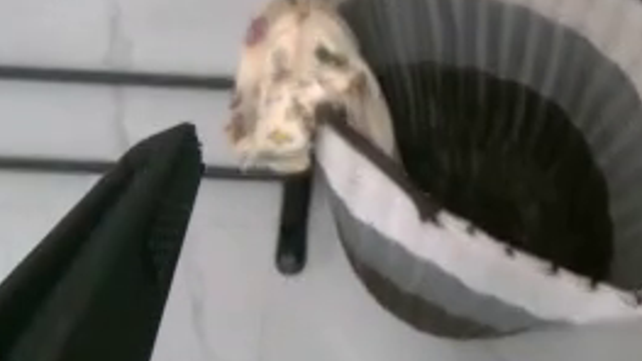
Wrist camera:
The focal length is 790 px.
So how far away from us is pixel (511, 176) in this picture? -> Approximately 1033 mm.
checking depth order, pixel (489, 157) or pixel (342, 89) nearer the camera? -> Pixel (342, 89).
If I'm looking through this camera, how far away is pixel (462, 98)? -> Approximately 1031 mm.
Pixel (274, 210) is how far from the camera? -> Approximately 1118 mm.
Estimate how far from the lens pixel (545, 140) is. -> Approximately 995 mm.
